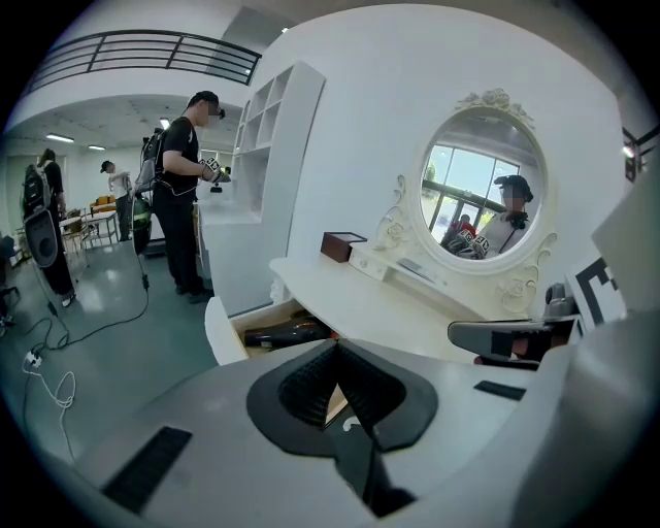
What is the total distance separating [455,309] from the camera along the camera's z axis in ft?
1.544

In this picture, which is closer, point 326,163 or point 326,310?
point 326,310

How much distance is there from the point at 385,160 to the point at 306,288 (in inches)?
24.77

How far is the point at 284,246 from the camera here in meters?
1.171

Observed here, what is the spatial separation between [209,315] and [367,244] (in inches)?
23.36

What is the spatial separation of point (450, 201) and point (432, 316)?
411 millimetres

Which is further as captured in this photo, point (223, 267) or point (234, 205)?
point (234, 205)

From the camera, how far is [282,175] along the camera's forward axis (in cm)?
91.2

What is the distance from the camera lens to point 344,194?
0.776m

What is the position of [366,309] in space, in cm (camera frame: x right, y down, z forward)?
(9.0, 12.7, 40.7)

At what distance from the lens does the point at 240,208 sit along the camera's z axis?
1.175m

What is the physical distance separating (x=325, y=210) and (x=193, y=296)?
1.372 meters

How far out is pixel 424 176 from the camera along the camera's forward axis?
1.663ft

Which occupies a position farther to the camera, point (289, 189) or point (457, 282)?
point (289, 189)

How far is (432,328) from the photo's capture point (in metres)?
0.381

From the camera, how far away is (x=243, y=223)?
2.893ft

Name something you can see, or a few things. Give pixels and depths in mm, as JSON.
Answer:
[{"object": "barrel", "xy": [289, 333], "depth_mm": 363}]

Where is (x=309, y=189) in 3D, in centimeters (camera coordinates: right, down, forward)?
(-15.2, -48.3, 95.4)
